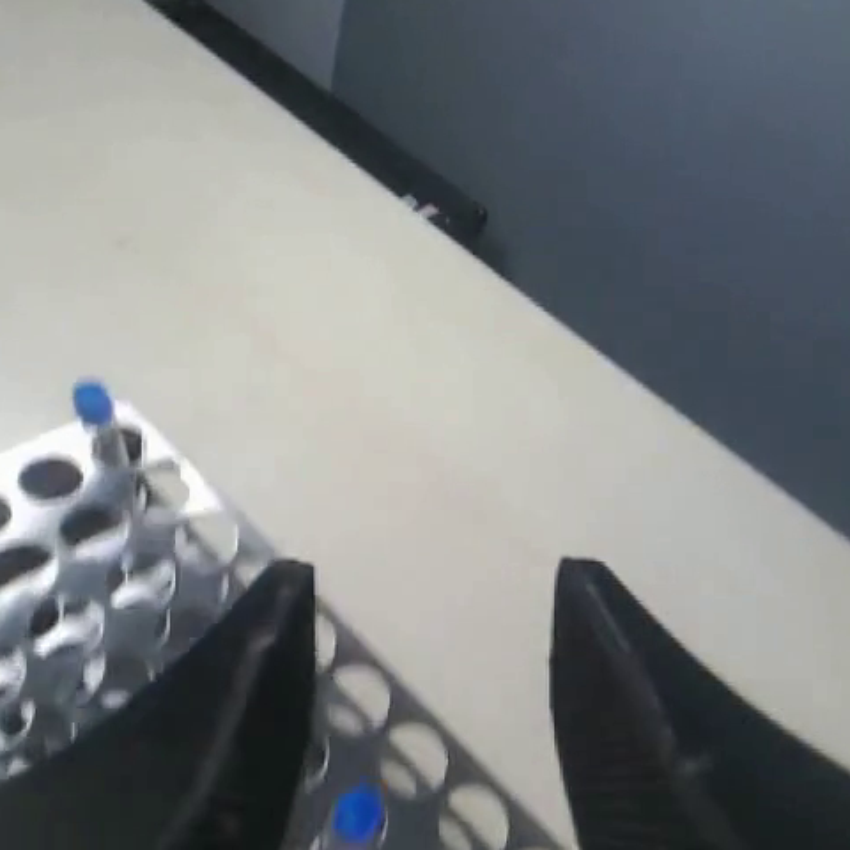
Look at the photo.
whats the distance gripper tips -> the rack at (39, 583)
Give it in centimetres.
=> about 21.3 cm
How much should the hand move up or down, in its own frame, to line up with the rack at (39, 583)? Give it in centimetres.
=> down by 8.7 cm
